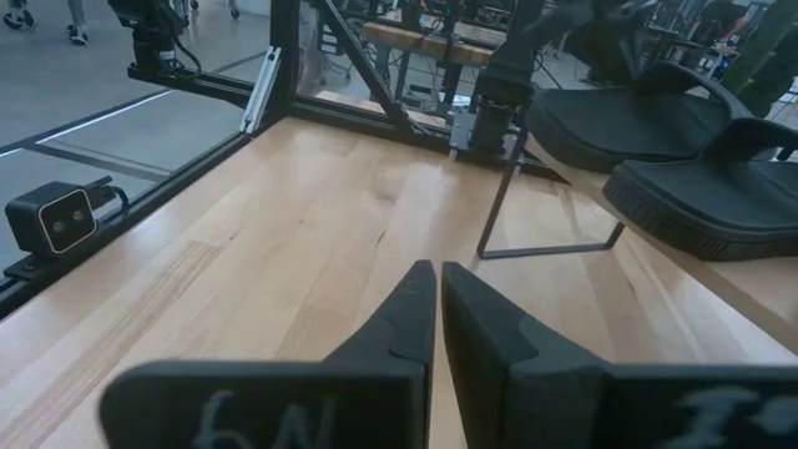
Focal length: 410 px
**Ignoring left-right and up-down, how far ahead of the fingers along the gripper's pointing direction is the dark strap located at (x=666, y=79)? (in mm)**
269 mm

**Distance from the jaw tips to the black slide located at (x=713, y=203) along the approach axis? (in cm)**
11.8 cm

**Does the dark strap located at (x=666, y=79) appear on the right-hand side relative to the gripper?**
Yes

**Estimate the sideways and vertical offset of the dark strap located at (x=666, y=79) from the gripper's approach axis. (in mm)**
218 mm to the right, 51 mm up

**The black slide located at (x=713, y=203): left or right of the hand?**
Right

